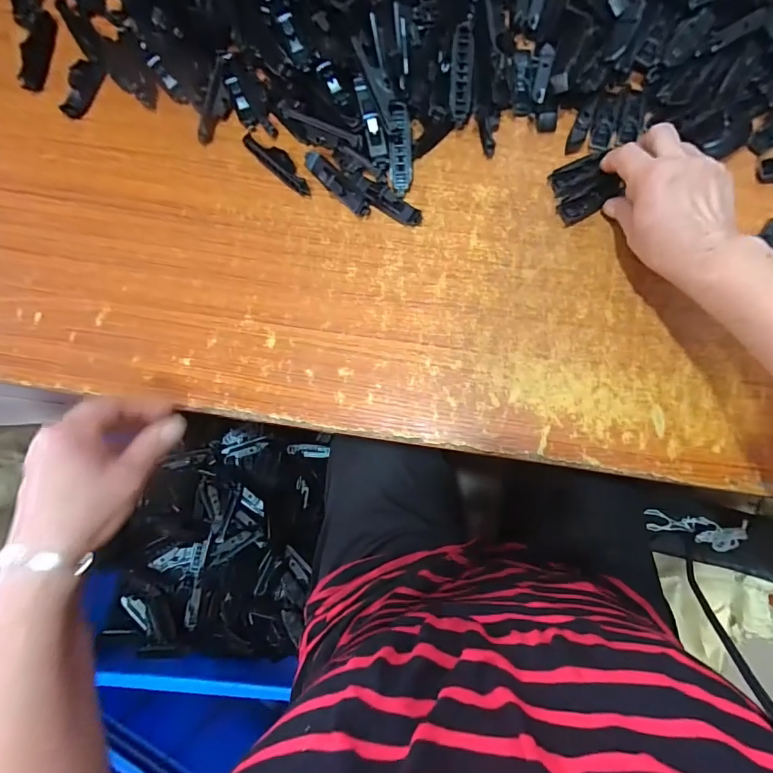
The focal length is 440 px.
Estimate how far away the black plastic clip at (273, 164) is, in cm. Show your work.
Opposite edges: (243, 136), (310, 194)
True size ≈ 8.3 cm
Apparent size = √((310 − 243)² + (194 − 136)²) = 89 px
Distance from the camera = focal length × true size ÷ apparent size = 440 × 8.3 ÷ 89 = 41.0 cm
